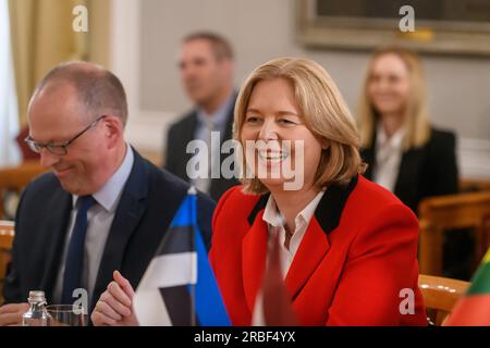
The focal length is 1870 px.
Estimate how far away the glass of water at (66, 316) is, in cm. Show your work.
Endpoints: (49, 315), (86, 315)
Real span ≈ 7.3 cm
Apparent span = 86 - 49 = 37 px
Depth = focal length * real span / apparent span = 1870 * 7.3 / 37 = 368.9 cm
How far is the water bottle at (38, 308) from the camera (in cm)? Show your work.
Endpoints: (36, 290), (36, 326)
Real span ≈ 7.2 cm
Apparent span = 326 - 290 = 36 px
Depth = focal length * real span / apparent span = 1870 * 7.2 / 36 = 374.0 cm
